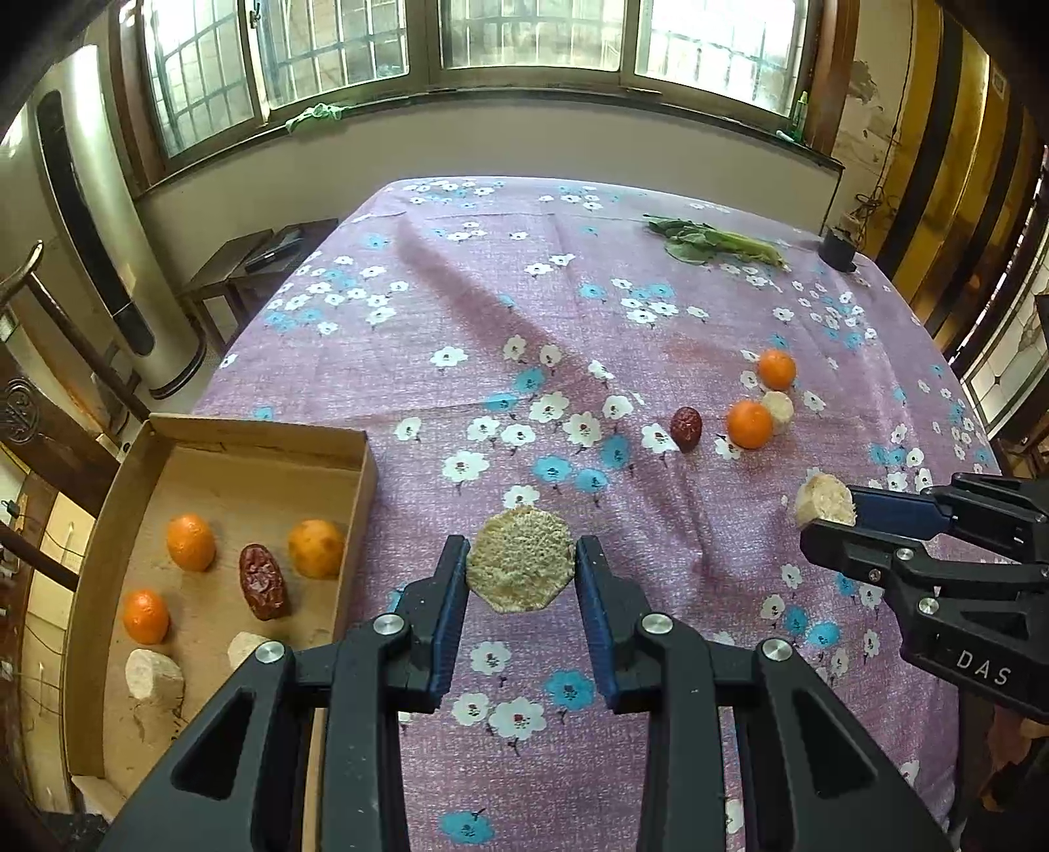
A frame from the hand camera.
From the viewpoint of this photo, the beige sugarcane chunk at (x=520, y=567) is 4.3 in away.
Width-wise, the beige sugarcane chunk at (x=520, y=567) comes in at 1.1 in.
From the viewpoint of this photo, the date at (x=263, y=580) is 6.9 in away.
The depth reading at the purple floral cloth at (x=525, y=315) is 11.5 in.
